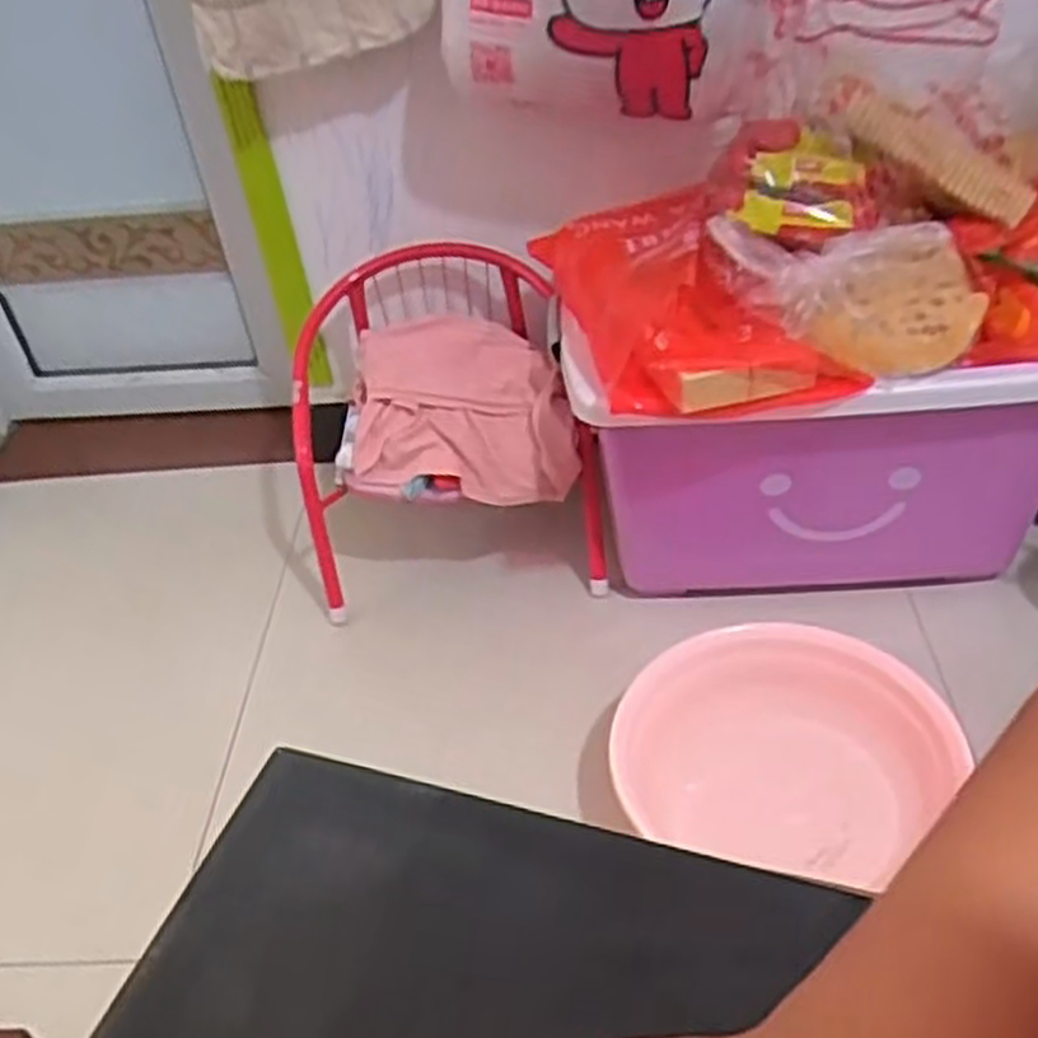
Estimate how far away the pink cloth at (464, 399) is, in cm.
122.2
